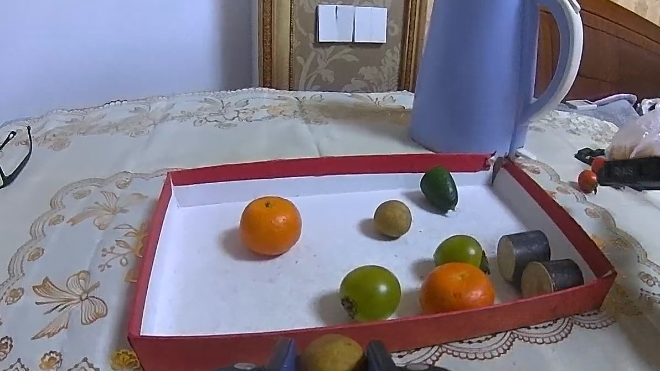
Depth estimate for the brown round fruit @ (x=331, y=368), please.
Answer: 13.2 centimeters
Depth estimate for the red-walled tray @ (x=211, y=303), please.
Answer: 25.6 centimeters
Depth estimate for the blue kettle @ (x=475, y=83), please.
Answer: 41.9 centimeters
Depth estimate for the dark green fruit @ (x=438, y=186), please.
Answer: 35.0 centimeters
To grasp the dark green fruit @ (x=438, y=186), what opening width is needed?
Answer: 3.0 centimeters
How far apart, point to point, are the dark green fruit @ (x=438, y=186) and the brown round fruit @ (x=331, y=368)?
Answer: 25.4 centimeters
